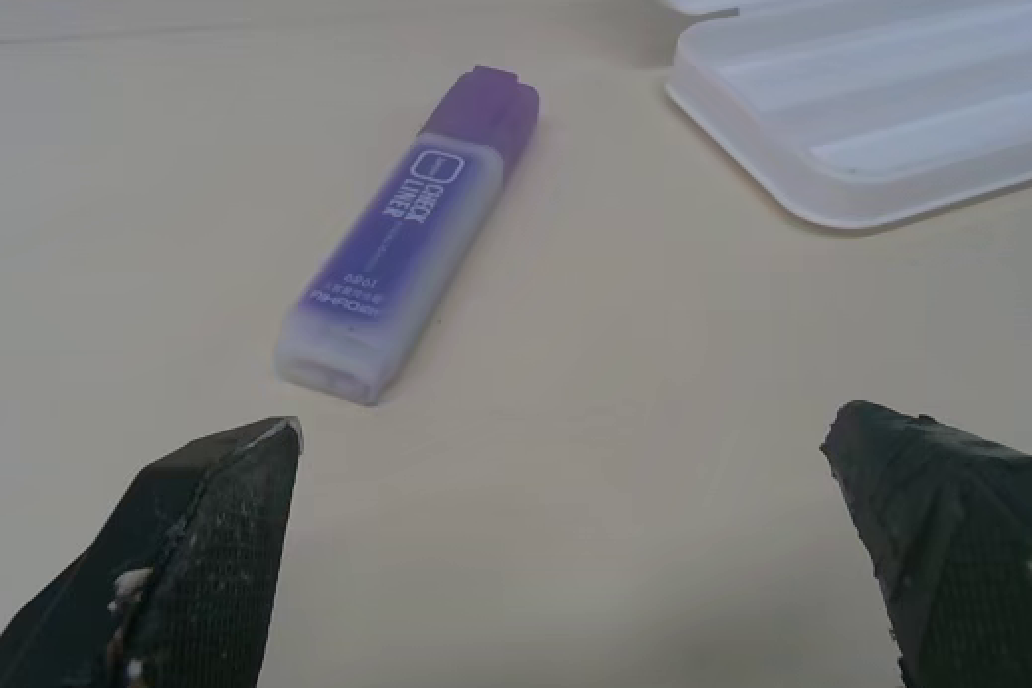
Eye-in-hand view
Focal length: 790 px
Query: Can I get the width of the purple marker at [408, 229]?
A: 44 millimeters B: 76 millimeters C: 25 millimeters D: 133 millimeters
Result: C
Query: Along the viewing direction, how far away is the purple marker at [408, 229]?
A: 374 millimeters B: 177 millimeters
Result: B
